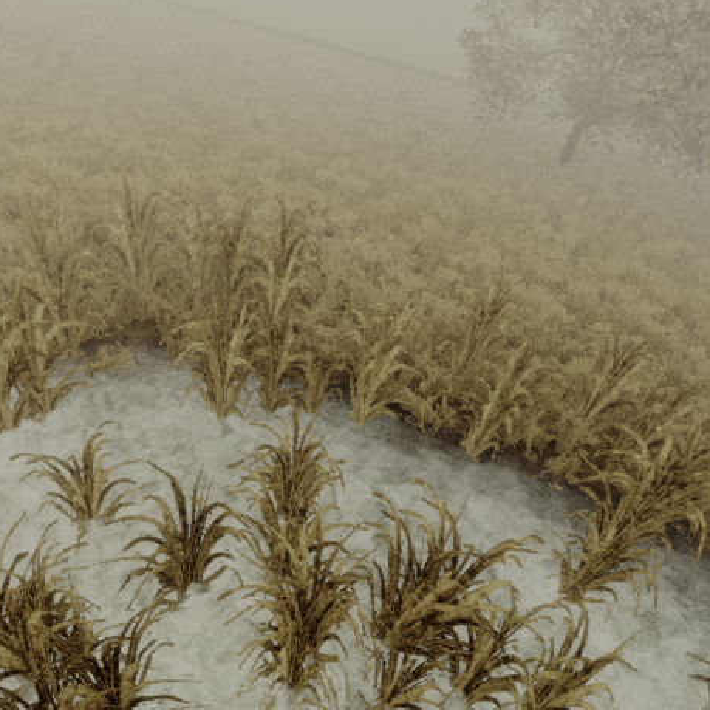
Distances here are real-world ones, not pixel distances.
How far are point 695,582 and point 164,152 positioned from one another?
1153 cm

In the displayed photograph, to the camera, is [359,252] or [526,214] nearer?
[359,252]

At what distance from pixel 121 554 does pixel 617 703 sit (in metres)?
4.38

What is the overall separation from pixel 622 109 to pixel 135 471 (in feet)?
59.0

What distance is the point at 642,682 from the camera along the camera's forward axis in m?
4.41

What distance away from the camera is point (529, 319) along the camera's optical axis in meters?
7.67

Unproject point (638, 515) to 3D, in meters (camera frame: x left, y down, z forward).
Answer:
(-2.54, 1.42, 4.47)

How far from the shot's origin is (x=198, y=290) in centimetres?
638

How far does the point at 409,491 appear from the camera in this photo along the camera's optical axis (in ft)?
17.6

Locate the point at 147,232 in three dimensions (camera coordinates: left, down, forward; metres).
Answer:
(2.43, -1.45, 5.78)

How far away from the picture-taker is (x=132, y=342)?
6016 mm

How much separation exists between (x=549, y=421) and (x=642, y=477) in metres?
2.07

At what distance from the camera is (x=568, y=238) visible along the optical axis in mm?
11154

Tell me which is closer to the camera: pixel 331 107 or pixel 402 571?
pixel 402 571

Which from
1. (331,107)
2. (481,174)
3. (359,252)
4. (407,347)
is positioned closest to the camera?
(407,347)

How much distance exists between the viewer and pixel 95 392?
5.44m

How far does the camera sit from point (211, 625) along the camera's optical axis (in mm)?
4193

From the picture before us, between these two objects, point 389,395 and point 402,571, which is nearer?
point 402,571

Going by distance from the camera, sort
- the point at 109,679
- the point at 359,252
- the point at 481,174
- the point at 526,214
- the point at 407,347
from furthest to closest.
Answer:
the point at 481,174, the point at 526,214, the point at 359,252, the point at 407,347, the point at 109,679

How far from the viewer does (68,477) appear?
4784mm
